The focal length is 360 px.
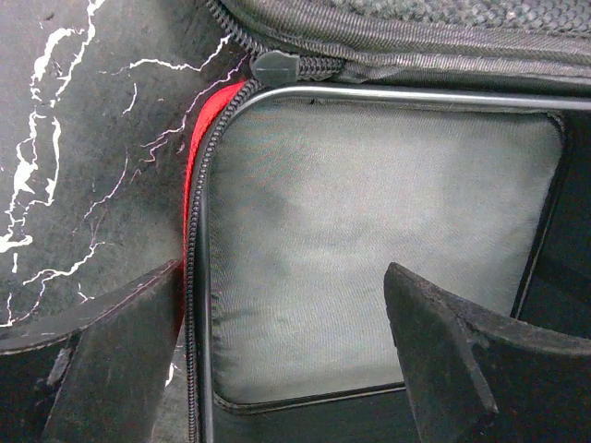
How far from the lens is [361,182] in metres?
0.212

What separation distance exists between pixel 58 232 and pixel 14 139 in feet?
0.160

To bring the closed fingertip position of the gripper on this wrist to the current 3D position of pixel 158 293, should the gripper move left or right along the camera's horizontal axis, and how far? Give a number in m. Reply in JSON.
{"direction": "left", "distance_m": 0.041}

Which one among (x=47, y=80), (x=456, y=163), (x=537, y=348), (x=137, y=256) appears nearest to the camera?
(x=537, y=348)

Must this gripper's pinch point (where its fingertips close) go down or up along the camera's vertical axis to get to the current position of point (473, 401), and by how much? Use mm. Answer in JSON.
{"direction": "down", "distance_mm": 19}

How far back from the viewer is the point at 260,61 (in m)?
0.101

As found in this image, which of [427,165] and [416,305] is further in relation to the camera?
[427,165]

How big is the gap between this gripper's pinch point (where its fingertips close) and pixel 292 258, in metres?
0.070

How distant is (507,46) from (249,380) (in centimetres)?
23.0

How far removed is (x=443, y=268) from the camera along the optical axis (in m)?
0.249

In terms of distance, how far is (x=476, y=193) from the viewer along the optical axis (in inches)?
9.19

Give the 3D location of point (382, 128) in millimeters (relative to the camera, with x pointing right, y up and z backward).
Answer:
(53, 54, -204)

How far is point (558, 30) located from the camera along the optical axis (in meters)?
0.113

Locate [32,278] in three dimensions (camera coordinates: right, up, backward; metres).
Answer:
(-0.138, -0.029, -0.192)

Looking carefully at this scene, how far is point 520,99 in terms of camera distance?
13.3 centimetres

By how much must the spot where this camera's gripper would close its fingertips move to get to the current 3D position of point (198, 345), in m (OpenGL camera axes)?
(-0.032, -0.027, 0.015)

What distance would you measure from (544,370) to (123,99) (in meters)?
0.188

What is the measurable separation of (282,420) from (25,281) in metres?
0.180

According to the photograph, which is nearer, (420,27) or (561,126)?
(420,27)

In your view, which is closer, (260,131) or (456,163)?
(260,131)

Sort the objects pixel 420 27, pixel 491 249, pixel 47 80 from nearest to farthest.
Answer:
pixel 420 27, pixel 47 80, pixel 491 249

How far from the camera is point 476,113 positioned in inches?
8.44

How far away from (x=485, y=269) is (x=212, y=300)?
19.2cm

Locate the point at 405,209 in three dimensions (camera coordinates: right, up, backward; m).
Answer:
(0.073, 0.009, -0.225)

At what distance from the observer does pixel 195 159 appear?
11.5 centimetres

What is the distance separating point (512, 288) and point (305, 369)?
0.168 meters

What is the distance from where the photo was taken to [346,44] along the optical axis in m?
0.098
